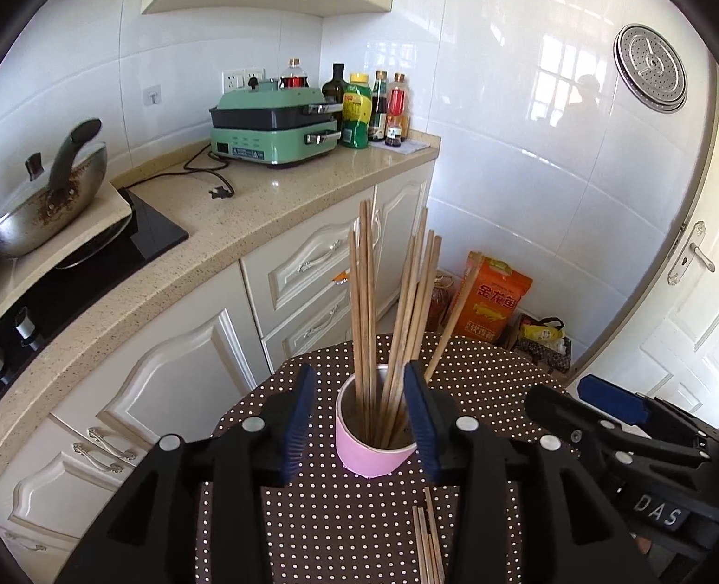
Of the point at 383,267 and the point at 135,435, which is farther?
the point at 383,267

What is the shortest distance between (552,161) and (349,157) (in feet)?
2.24

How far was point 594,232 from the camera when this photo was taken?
0.74 meters

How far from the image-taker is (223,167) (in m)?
0.65

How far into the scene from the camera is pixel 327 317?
2.684 feet

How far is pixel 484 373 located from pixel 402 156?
694mm

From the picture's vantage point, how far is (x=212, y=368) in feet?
1.62

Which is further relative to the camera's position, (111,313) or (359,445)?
(111,313)

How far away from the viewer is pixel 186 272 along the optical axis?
0.35 meters

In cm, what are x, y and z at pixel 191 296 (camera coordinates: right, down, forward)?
(-25.7, 0.6, 38.2)

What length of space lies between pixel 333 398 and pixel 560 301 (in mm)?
1062

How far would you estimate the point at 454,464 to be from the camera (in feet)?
0.21

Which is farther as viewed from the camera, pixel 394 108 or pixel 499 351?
pixel 394 108

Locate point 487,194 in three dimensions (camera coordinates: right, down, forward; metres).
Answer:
(0.474, -0.365, 0.940)

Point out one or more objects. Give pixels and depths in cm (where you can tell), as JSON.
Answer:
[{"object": "beige kitchen counter", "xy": [272, 205], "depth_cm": 49.7}, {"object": "green appliance", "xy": [274, 126], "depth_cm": 54.5}, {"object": "round brown polka-dot table", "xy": [346, 534], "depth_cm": 21.6}, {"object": "pink cup", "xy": [371, 456], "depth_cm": 20.2}, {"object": "wok", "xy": [53, 196]}]

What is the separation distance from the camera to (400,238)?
105.3 cm

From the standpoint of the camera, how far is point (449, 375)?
374mm

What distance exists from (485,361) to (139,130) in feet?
3.39
